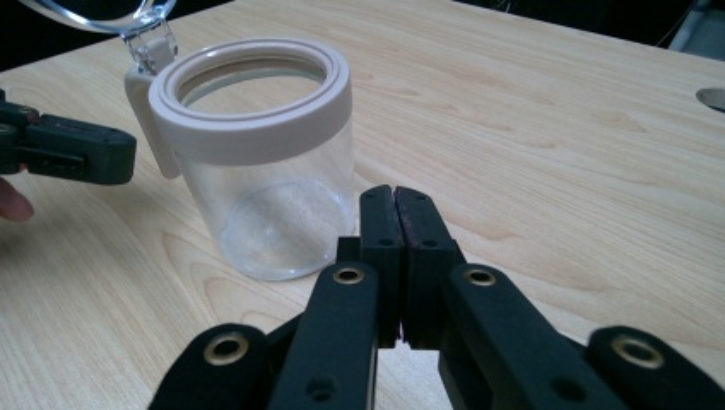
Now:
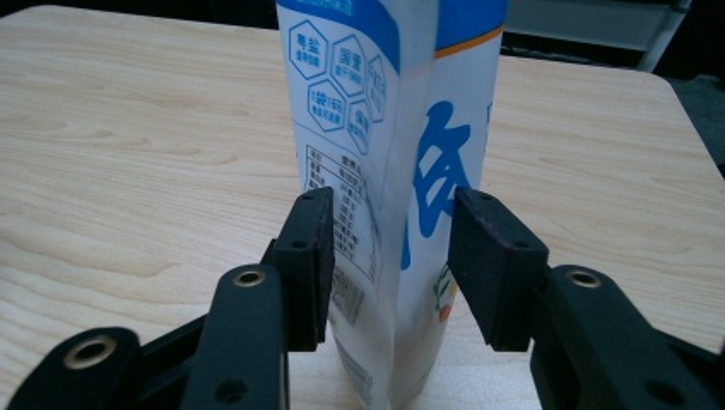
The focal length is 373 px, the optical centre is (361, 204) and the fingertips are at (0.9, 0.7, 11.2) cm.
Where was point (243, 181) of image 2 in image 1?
[570, 172]
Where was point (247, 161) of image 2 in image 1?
[567, 151]
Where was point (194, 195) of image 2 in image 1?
[518, 171]
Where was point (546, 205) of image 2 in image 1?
out of view
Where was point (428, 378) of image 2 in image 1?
out of view
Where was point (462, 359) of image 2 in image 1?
out of view
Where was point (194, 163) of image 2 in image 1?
[508, 139]
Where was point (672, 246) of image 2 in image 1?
out of view
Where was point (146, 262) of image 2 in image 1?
[485, 224]
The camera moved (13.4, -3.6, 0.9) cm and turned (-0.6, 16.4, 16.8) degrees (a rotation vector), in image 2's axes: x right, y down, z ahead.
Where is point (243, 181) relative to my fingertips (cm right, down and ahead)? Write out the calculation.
Match in image 1: (570, 172)
Lens distortion: small
Without the rotation = (570, 172) rotated by (0.6, -16.4, -16.8) degrees = (431, 133)
Shift in x = 431 - 243 = 188 px
Pixels from centre = 431 - 361 = 70 px
Depth = (focal length · move right - pixels from centre · move ahead) / shift = (373 · 13.4 - 70 · 0.9) / 188 = (4998.2 - 63) / 188 = 4935.2 / 188 = 26.3 cm
Right of the camera = (x - centre x) · depth / focal length = (243 - 361) · 26.3 / 373 = -8.3 cm
Down from the camera = (y - centre y) · depth / focal length = (181 - 204) · 26.3 / 373 = -1.6 cm
From the fingertips = (right, down, depth) - fingertips = (-8.3, -1.6, 26.3) - (0.9, 0.7, 11.2) = (-9.2, -2.3, 15.1) cm
If I closed now, would that point be between the fingertips? no
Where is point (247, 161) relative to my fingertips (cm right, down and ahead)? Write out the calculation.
Match in image 1: (567, 151)
Lens distortion: small
Without the rotation = (567, 151) rotated by (0.6, -16.4, -16.8) degrees = (424, 115)
Shift in x = 424 - 247 = 177 px
Pixels from centre = 424 - 361 = 63 px
Depth = (focal length · move right - pixels from centre · move ahead) / shift = (373 · 13.4 - 63 · 0.9) / 177 = (4998.2 - 56.7) / 177 = 4941.5 / 177 = 27.9 cm
Right of the camera = (x - centre x) · depth / focal length = (247 - 361) · 27.9 / 373 = -8.5 cm
Down from the camera = (y - centre y) · depth / focal length = (161 - 204) · 27.9 / 373 = -3.2 cm
From the fingertips = (right, down, depth) - fingertips = (-8.5, -3.2, 27.9) - (0.9, 0.7, 11.2) = (-9.4, -3.9, 16.7) cm
If I closed now, would that point be between the fingertips? no
